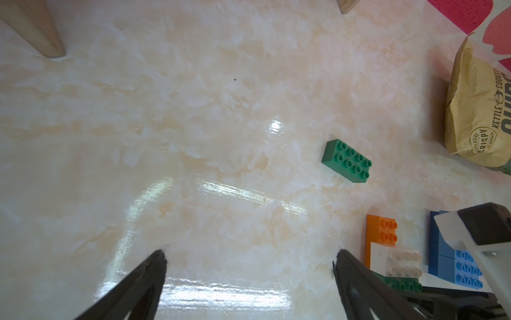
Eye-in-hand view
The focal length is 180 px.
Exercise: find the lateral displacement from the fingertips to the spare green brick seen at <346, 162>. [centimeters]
Right 12cm

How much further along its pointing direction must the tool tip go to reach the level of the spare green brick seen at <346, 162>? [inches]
~6in

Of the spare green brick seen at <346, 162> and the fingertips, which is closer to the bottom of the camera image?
The fingertips

